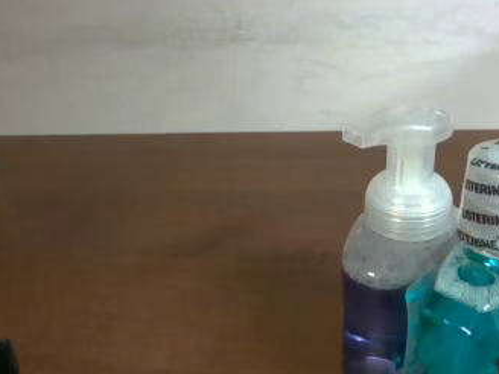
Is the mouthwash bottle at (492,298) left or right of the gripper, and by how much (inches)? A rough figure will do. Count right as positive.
3
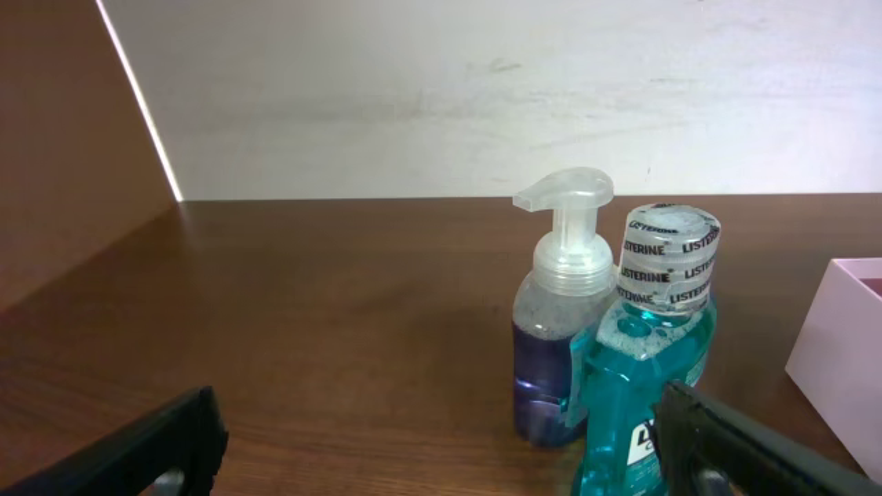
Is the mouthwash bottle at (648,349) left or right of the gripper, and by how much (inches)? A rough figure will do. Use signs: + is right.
3
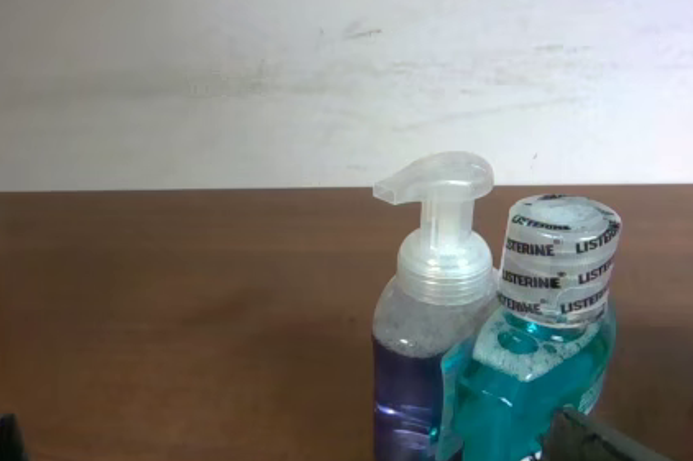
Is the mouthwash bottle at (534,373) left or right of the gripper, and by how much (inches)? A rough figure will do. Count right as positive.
3
